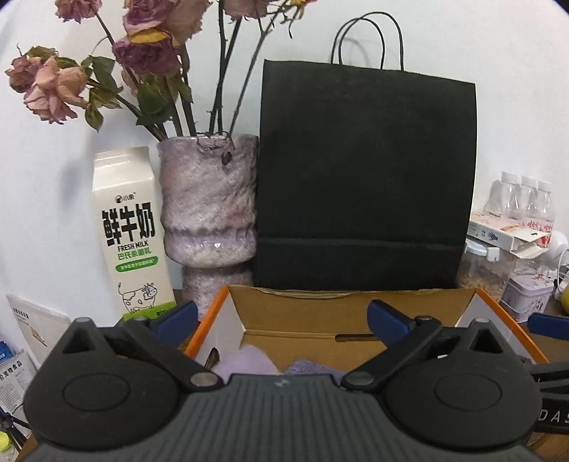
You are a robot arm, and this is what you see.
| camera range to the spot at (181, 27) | 6.2 in |
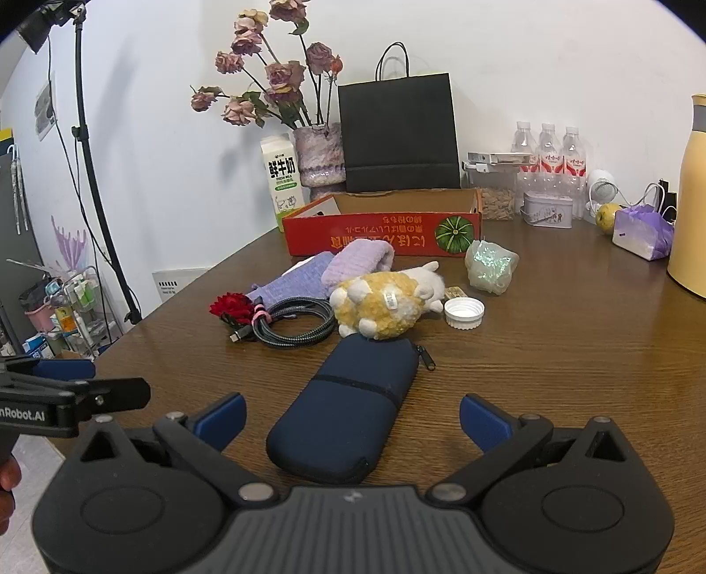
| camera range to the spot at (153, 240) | 44.8 in |
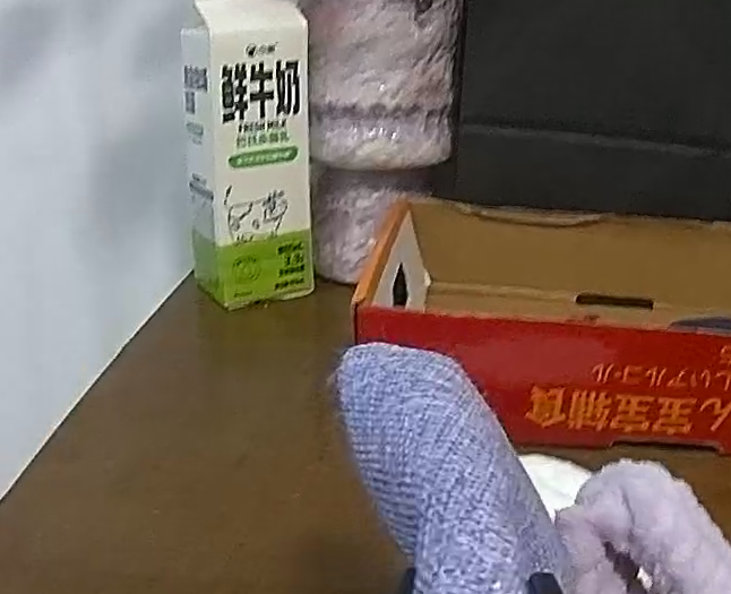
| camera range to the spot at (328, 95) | 23.3 in |
